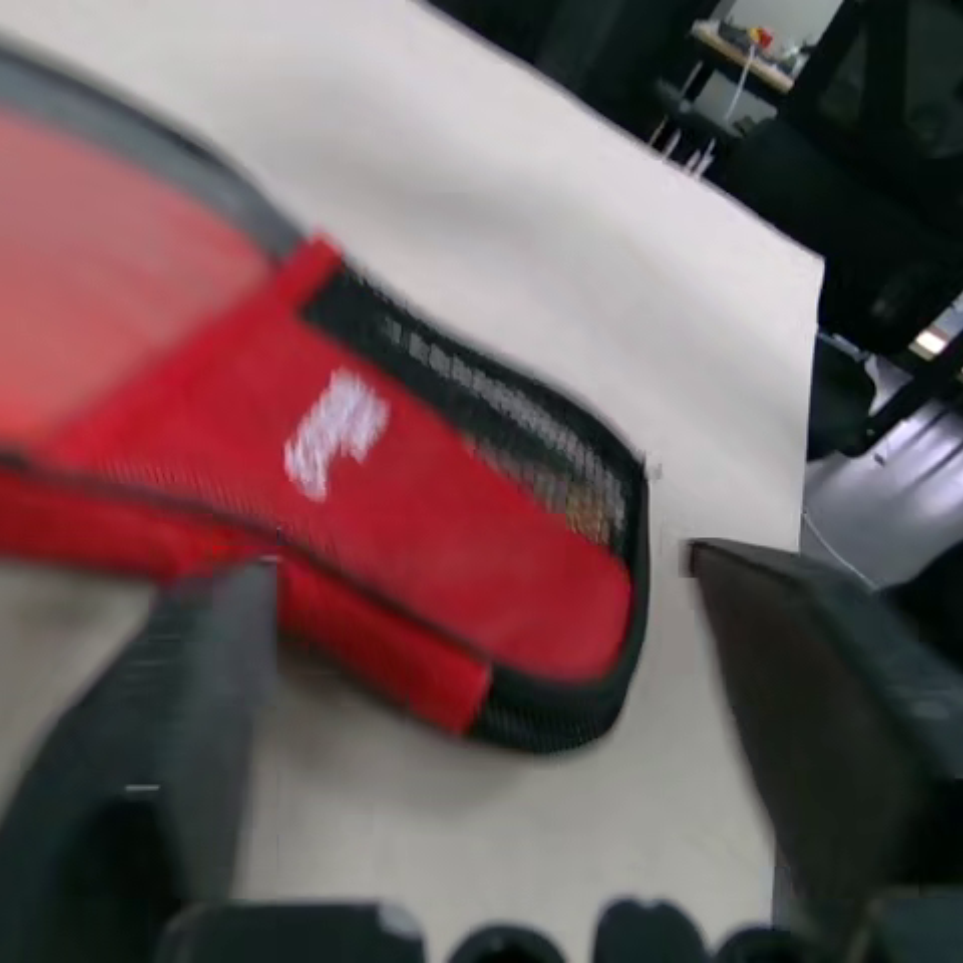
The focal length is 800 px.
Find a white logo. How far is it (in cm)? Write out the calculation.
Position in the image: (346, 422)
Edge pixels: (303, 416), (364, 459)
Span in the image = √((364 - 303)² + (459 - 416)²) = 75 px
Real span ≈ 1.7 cm
Depth = focal length · real span / span in the image = 800 · 1.7 / 75 = 18.1 cm
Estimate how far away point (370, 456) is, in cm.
18.2
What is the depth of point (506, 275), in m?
0.326
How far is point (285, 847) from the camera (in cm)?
12.1
